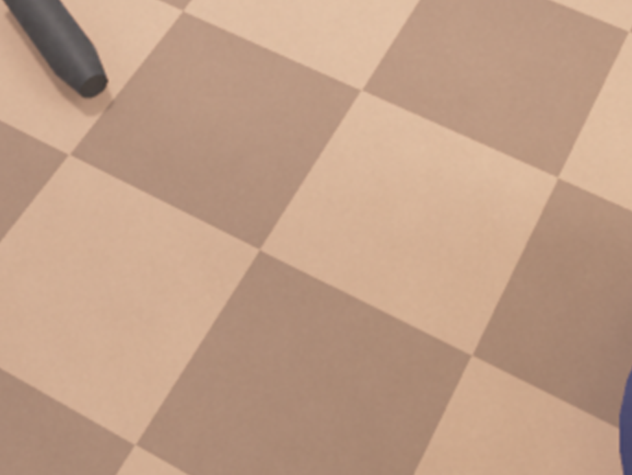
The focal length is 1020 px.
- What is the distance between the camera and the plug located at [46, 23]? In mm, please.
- I'd estimate 179mm.
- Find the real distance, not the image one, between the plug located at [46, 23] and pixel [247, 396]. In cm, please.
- About 7.6cm apart.
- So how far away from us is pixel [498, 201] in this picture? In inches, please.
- Roughly 7.0in from the viewpoint.
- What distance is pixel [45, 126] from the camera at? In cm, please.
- The camera is 17.9cm from pixel [45, 126].
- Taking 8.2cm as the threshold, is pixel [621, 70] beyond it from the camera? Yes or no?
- Yes
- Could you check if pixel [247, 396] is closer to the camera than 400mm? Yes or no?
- Yes
